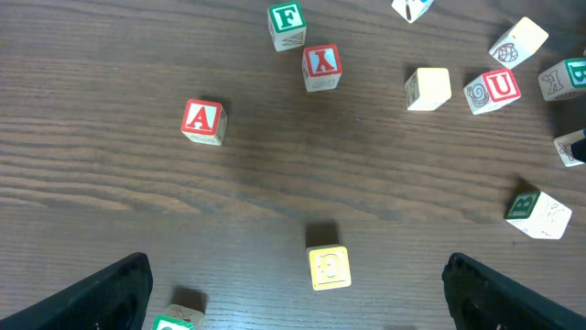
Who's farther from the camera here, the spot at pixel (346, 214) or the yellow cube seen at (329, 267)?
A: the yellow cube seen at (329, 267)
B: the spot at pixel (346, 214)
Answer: B: the spot at pixel (346, 214)
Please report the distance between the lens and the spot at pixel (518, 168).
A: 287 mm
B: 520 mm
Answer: A: 287 mm
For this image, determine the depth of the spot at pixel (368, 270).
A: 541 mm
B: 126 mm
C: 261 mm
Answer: C: 261 mm
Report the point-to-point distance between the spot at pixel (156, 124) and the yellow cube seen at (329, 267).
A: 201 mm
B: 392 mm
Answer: A: 201 mm
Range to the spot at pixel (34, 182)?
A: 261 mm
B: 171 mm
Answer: A: 261 mm
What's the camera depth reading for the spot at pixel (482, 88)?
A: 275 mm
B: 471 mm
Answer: A: 275 mm
